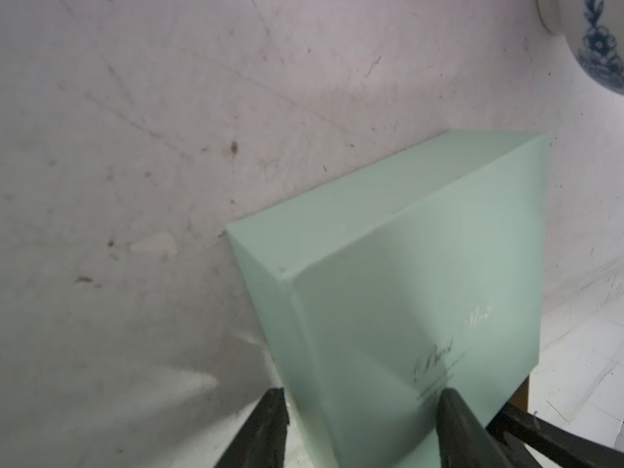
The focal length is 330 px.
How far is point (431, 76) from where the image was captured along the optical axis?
10.4cm

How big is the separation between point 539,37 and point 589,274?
198 mm

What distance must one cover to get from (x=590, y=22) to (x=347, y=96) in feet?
0.292

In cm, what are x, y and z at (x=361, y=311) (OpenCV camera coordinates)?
(1.1, 1.5, 6.8)

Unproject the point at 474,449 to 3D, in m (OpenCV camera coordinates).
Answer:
(0.035, 0.043, 0.068)

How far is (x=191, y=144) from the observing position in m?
0.076

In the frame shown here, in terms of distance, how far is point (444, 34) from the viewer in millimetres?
103

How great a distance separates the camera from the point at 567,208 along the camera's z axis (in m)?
0.190

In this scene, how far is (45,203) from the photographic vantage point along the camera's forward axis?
0.067 m

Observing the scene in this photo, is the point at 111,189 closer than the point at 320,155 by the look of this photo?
Yes

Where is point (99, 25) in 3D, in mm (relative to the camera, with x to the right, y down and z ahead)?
(-39, -36, 63)

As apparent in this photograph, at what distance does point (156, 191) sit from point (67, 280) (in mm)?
24

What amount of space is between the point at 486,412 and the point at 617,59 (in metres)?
0.122

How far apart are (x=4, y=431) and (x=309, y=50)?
0.335 ft

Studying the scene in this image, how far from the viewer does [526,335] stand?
11.3cm

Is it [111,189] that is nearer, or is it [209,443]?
[111,189]

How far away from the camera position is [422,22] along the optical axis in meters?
0.097

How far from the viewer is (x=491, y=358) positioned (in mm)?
102

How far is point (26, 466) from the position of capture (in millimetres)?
79

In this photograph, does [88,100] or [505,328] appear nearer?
[88,100]

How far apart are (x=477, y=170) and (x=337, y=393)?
59 mm
